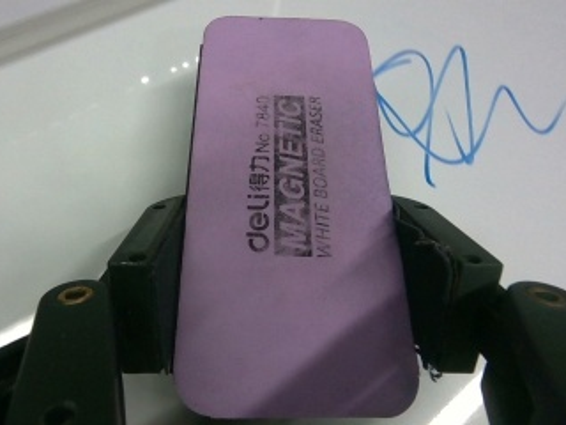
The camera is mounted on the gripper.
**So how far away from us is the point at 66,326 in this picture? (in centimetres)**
The estimated depth of the point at 66,326 from the camera is 5.6 cm.

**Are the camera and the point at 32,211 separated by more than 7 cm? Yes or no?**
yes

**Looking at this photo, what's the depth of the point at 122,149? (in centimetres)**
From the lens, the point at 122,149 is about 12.5 cm away.

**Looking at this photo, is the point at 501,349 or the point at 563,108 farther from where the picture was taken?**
Of the pair the point at 501,349 and the point at 563,108, the one farther out is the point at 563,108.

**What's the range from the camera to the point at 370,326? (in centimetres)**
The point at 370,326 lies at roughly 7.9 cm from the camera.

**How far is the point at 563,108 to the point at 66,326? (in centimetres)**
A straight line from the point at 563,108 to the point at 66,326 would be 19.7 cm long.

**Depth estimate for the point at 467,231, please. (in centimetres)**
The range from the camera to the point at 467,231 is 13.5 cm.

